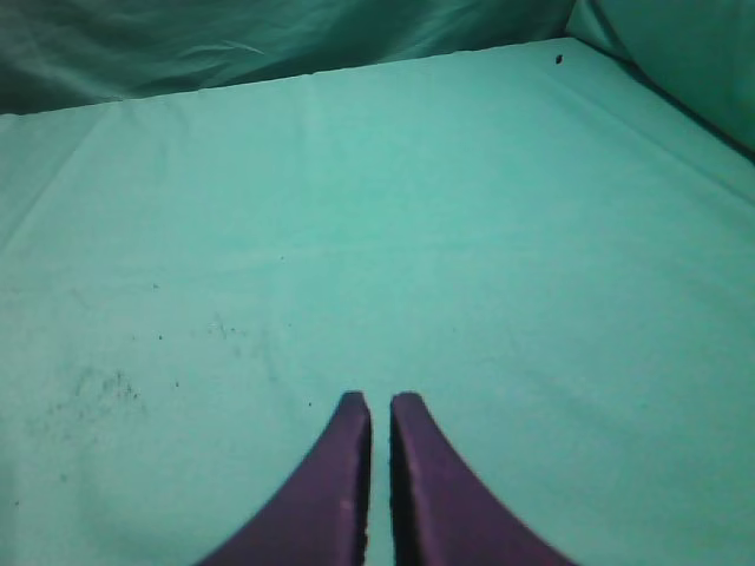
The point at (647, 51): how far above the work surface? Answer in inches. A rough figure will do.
1
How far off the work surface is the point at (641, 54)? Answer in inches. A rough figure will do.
1
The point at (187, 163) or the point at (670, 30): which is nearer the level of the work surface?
point at (187, 163)
